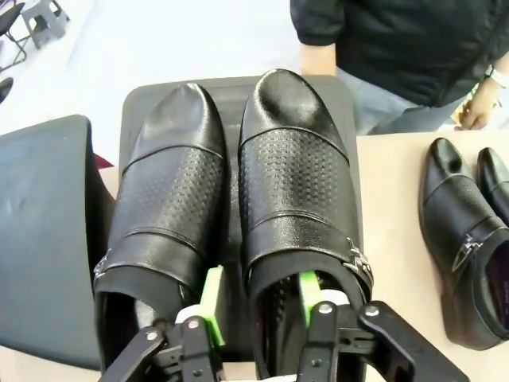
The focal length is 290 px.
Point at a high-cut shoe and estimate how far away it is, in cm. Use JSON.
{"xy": [299, 220], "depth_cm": 13.4}
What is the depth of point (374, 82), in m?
0.427
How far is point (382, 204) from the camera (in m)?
0.329
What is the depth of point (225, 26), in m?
1.610
